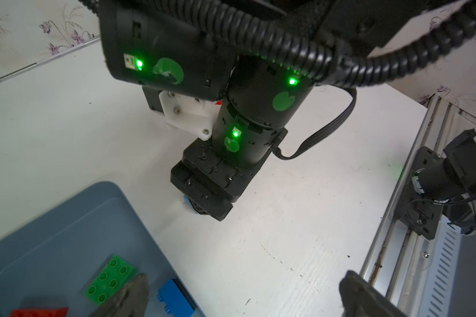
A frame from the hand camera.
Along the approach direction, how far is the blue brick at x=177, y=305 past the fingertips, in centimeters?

approx. 7.6 centimeters

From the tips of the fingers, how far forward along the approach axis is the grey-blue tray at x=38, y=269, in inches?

approx. 4.4 inches

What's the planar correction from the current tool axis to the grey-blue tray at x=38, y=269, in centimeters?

left: 27.5 centimeters, then down: 13.7 centimeters

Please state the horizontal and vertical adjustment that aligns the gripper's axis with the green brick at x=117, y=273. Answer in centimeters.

left: 16.4 centimeters, then down: 13.2 centimeters

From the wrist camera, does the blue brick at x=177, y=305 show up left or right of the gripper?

left

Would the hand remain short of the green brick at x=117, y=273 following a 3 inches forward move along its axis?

yes

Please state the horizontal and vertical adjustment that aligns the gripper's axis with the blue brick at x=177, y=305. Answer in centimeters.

left: 8.2 centimeters, then down: 15.0 centimeters

